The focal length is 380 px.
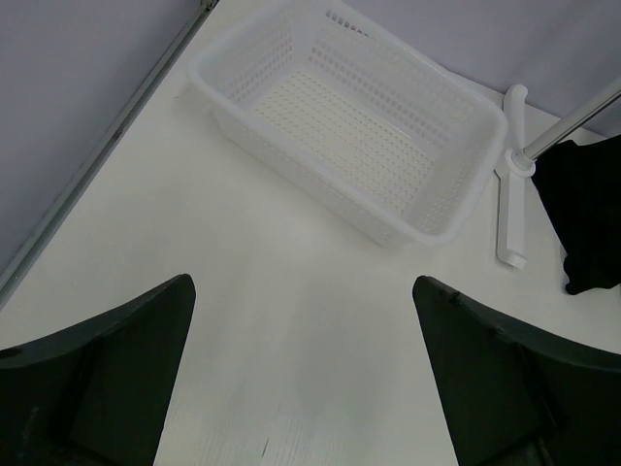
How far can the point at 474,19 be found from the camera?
0.603 meters

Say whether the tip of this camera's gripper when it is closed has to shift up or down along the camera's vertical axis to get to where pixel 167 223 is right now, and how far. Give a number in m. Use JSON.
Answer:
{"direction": "up", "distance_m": 0.034}

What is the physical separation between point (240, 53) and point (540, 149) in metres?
0.442

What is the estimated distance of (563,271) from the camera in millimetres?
544

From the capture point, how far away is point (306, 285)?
439 mm

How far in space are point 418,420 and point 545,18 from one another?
2.003 feet

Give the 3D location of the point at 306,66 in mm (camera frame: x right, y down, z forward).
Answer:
(-9, -263, 584)

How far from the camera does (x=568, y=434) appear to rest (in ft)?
0.214

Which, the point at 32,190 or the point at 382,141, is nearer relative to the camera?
the point at 32,190

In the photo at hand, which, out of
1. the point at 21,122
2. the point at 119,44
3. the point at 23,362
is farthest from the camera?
the point at 119,44

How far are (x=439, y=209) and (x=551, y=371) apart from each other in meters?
0.409

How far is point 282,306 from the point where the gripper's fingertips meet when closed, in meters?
0.281

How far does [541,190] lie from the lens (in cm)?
60.5

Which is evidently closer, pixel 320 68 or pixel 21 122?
pixel 21 122

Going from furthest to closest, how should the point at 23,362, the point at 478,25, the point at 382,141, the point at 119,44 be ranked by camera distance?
the point at 478,25
the point at 382,141
the point at 119,44
the point at 23,362

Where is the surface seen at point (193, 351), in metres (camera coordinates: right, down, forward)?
(-0.119, 0.116, 0.380)

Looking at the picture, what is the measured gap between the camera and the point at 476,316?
0.331 feet

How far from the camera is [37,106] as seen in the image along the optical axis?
0.374 meters

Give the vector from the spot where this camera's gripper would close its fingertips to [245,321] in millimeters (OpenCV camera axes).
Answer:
(-69, 72, 256)

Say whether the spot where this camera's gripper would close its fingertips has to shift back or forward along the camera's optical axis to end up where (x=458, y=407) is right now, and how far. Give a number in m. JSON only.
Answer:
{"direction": "back", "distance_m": 0.041}

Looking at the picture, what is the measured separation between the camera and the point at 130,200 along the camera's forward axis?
432 millimetres

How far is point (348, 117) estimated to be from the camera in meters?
0.566

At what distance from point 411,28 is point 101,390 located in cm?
71.6

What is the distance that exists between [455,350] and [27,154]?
1.472 ft

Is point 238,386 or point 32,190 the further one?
point 32,190

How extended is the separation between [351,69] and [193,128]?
24.7cm

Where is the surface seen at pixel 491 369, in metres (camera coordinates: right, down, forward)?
(0.043, 0.032, 0.089)
